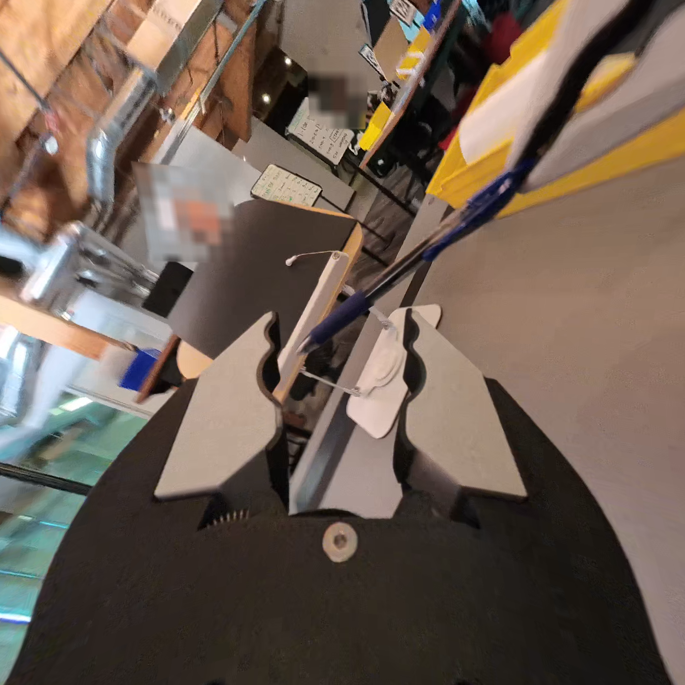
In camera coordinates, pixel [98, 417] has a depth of 405 cm.
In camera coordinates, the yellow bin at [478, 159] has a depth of 32 cm.
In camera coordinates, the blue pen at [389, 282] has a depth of 14 cm.
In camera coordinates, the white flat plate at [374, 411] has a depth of 46 cm.
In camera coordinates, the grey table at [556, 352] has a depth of 25 cm.
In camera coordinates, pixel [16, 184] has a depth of 218 cm.
